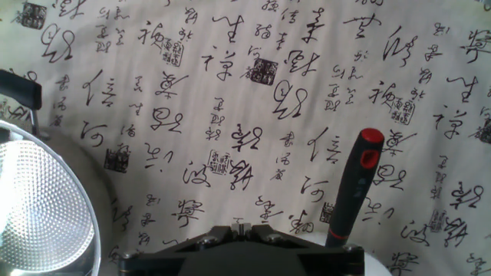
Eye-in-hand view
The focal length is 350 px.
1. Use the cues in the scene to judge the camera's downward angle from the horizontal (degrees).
81 deg
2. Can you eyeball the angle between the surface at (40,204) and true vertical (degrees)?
85 deg
